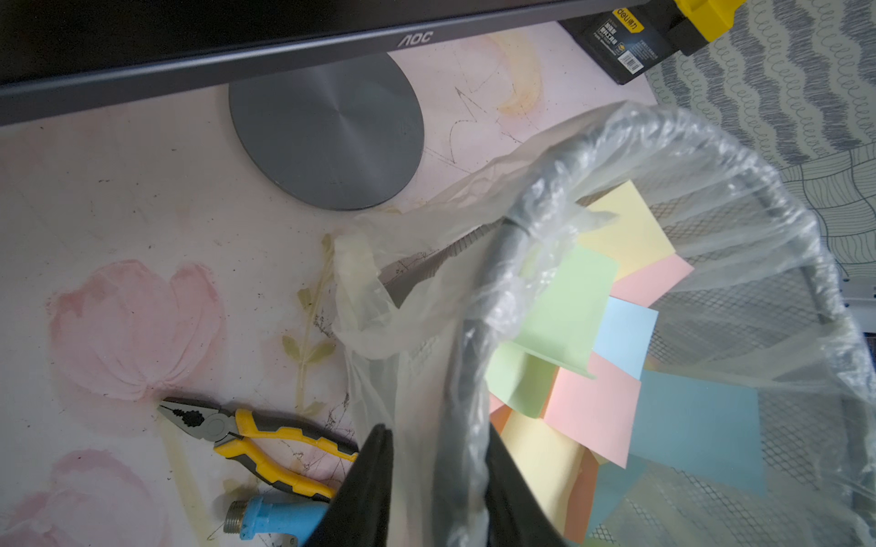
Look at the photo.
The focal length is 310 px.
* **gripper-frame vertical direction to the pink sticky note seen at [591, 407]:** down
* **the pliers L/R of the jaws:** left
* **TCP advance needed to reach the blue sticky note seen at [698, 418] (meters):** 0.070
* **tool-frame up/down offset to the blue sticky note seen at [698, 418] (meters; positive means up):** -0.079
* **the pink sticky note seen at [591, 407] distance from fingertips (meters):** 0.133
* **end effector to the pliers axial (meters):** 0.106
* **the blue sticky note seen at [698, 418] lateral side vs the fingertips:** right
